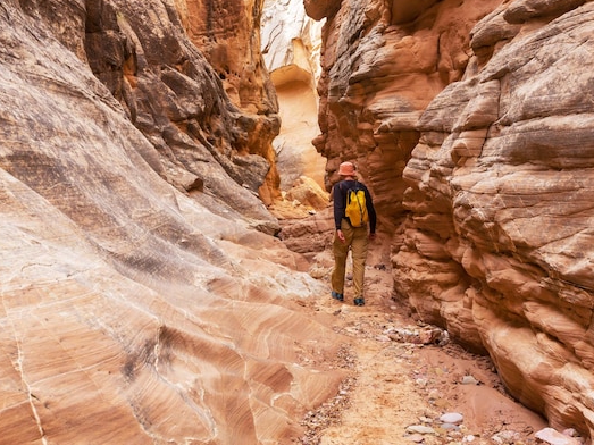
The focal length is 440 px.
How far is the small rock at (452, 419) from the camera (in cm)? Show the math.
Edges: (439, 418), (463, 418)
True span ~ 21.1 cm
Span in the image = 463 - 439 = 24 px
Distance = focal length * true span / span in the image = 440 * 21.1 / 24 = 386.8 cm
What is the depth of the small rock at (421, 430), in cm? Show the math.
Edges: (406, 430), (434, 430)
True span ~ 23.3 cm
Span in the image = 434 - 406 = 28 px
Distance = focal length * true span / span in the image = 440 * 23.3 / 28 = 366.1 cm
